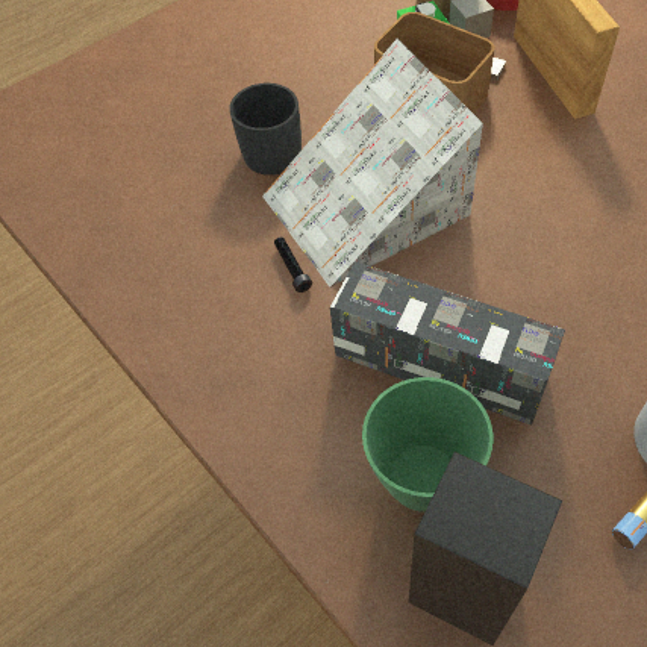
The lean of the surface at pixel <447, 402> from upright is 11 deg.
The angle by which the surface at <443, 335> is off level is 1 deg.
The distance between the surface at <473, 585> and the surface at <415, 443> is 19.9 cm.
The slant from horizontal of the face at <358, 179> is 36 deg.
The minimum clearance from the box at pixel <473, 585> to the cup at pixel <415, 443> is 0.4 cm.
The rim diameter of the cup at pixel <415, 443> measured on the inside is 9.4 cm.
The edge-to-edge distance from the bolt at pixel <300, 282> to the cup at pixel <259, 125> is 9.8 cm.
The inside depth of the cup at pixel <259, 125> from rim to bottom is 6.3 cm.
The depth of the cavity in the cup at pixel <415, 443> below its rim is 8.4 cm.
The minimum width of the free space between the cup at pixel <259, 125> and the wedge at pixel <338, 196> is 1.5 cm.
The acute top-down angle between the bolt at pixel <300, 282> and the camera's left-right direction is 66 deg.
